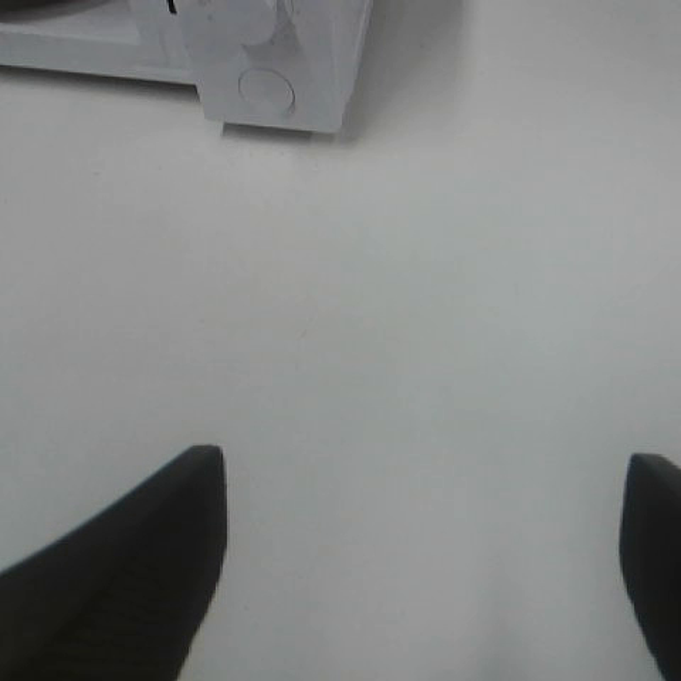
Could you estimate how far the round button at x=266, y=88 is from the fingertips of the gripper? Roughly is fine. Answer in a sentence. Measured from the fingertips, the round button at x=266, y=88 is 0.34 m away.
